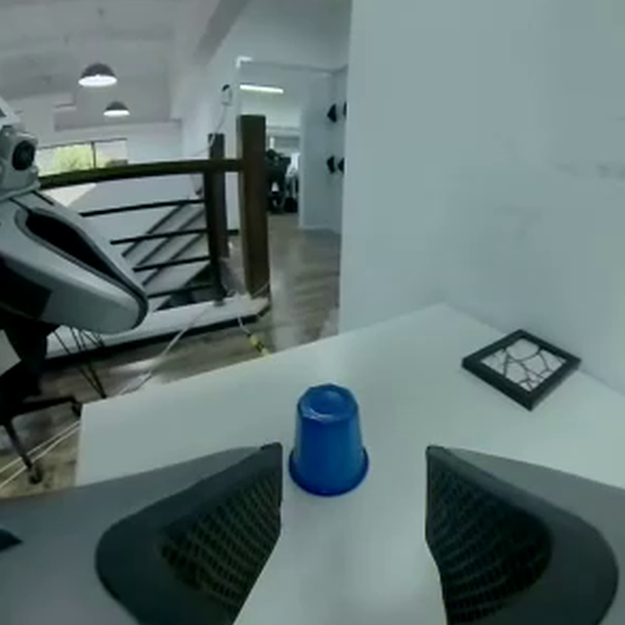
Where along the depth axis is the blue cup, counting from the camera? Answer: 0.237 m
Before I do anything, I need to know how wide the blue cup is. Answer: 0.054 m
